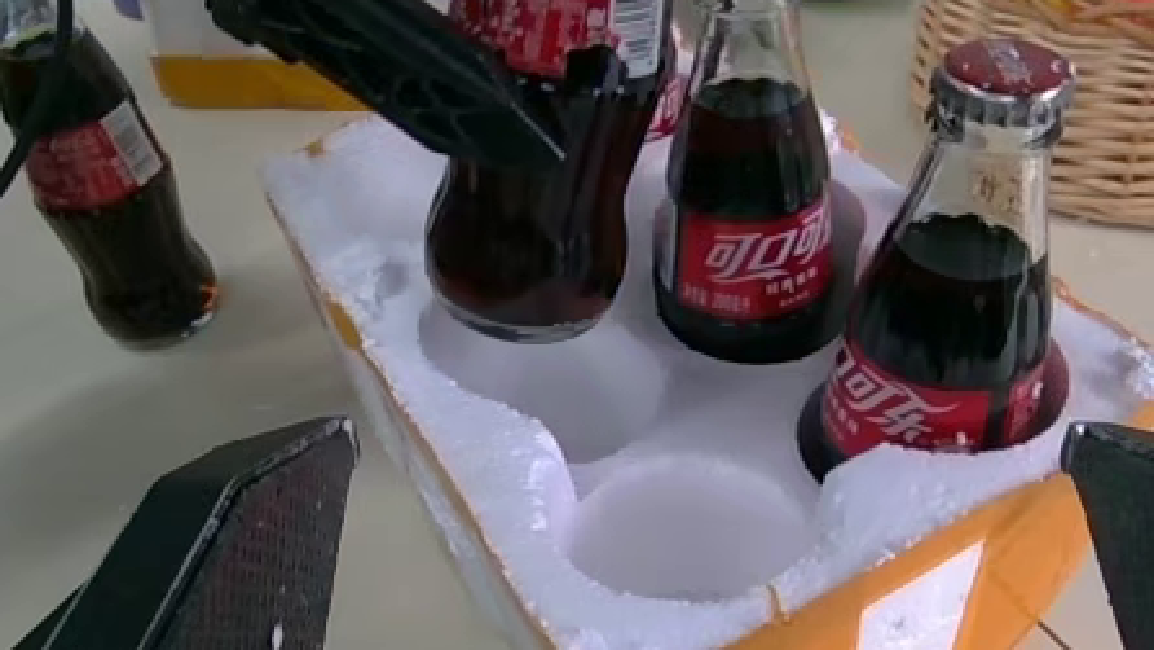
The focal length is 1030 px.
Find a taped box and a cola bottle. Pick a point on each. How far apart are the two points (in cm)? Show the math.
Taped box: at (720, 620), depth: about 21.8 cm
Cola bottle: at (940, 369), depth: about 23.9 cm
Difference across the image: about 7.7 cm
Depth difference = 23.9 - 21.8 = 2.1 cm
Distance = sqrt(difference across the image^2 + depth difference^2) = sqrt(7.7^2 + 2.1^2) = 8.0 cm
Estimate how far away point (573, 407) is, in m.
0.306
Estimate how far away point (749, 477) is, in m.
0.283
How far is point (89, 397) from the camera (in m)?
0.435
